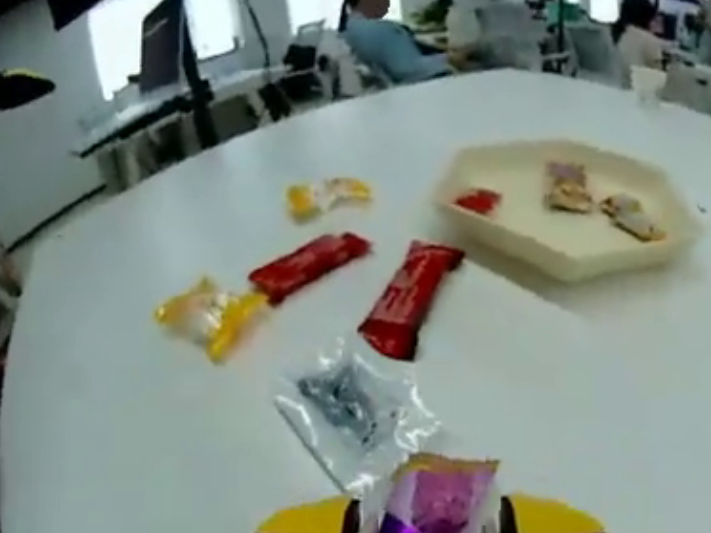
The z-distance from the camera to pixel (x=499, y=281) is 10 inches.
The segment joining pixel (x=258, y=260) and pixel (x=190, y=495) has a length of 8 inches.
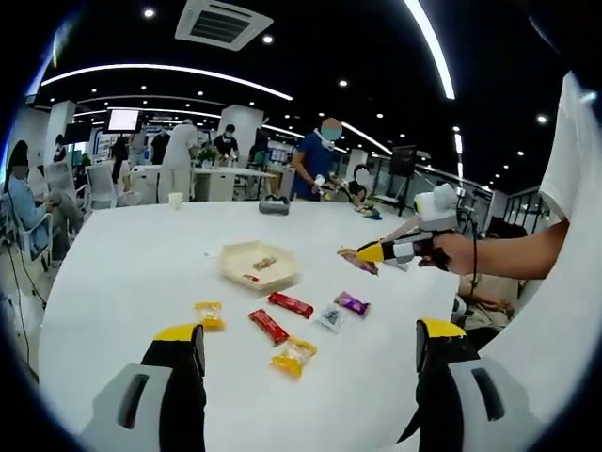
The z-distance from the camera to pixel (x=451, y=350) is 2 inches.
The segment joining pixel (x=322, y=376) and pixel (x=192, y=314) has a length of 10 inches.
